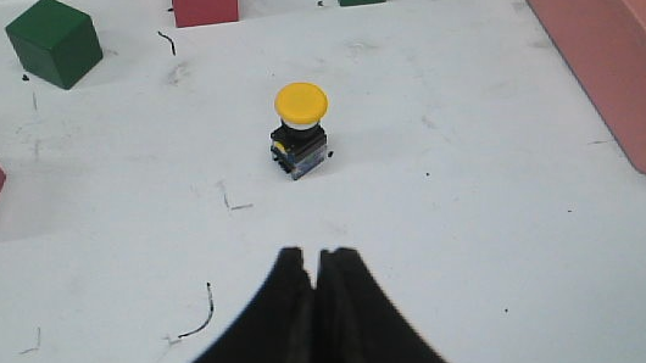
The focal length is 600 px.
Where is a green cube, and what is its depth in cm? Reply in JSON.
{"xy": [54, 42], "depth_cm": 47.7}
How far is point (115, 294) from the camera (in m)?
0.410
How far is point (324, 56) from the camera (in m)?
0.556
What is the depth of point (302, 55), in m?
0.555
